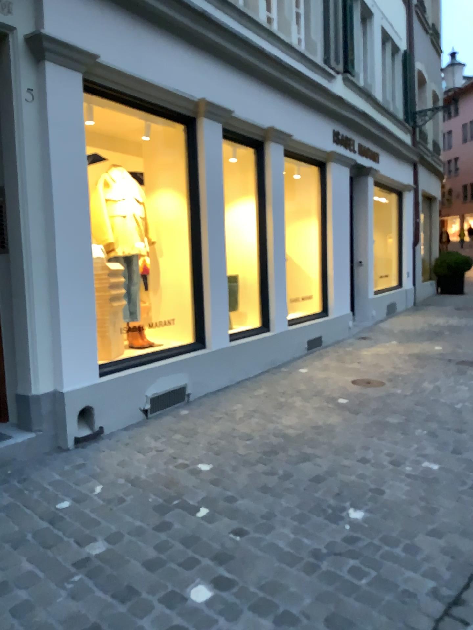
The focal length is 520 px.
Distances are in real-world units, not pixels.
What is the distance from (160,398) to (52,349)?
117 cm

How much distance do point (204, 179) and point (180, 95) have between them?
781 millimetres

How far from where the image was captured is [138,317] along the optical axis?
4.95m

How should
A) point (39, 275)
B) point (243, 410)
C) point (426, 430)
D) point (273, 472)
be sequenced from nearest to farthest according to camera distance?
point (273, 472) < point (39, 275) < point (426, 430) < point (243, 410)

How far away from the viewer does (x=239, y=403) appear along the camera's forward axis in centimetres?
454

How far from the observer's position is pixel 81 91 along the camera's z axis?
3779 millimetres

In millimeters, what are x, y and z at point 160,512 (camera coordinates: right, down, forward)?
(-388, 1051, 2664)

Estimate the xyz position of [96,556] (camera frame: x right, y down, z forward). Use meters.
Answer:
(-0.62, 1.10, 2.30)

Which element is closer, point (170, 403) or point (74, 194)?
point (74, 194)

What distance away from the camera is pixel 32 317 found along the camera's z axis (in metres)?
3.48

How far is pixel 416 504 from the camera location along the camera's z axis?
8.81 feet

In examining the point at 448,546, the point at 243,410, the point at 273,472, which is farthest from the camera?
the point at 243,410

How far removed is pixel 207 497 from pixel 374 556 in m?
0.95

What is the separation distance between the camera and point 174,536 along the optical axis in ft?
8.00

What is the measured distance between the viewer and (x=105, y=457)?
3377 mm

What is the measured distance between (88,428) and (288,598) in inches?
85.0

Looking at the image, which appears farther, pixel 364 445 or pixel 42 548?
pixel 364 445

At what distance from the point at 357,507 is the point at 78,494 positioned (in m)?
1.51

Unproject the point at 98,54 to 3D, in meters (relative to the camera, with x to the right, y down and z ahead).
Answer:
(-0.98, -1.81, 3.68)

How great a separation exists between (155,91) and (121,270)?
156cm

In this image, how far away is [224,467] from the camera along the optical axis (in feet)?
10.5

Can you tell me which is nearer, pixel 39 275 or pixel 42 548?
pixel 42 548

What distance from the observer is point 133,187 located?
192 inches
